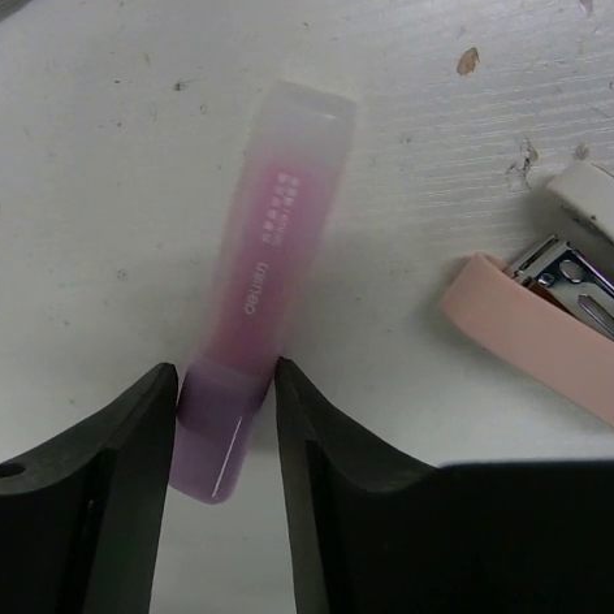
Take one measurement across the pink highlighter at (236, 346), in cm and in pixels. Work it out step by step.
Actual span ≈ 11.5 cm
Endpoints: (190, 495), (316, 91)
Apparent span = sqrt((316 - 190)^2 + (495 - 91)^2) = 423 px
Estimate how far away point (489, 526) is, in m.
0.031
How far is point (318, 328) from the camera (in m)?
0.144
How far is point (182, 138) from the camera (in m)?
0.138
